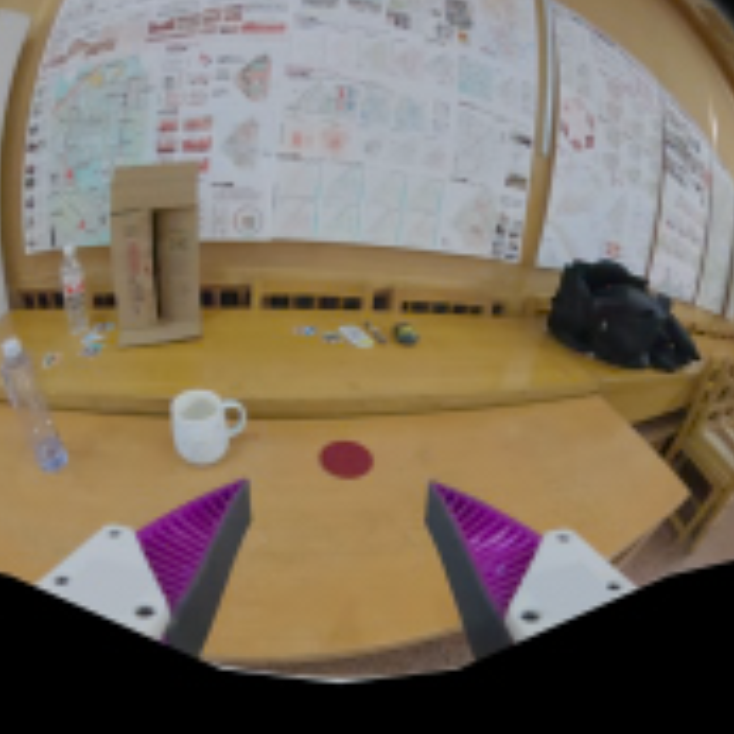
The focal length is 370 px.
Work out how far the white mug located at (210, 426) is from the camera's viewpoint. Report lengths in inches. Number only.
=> 19.9
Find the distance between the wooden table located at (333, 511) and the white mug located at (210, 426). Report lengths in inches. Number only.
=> 8.6
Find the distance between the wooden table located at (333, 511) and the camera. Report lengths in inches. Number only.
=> 20.3
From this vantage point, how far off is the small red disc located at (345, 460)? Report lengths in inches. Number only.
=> 24.1
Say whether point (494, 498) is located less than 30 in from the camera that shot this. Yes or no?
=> Yes
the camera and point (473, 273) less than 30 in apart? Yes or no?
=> No
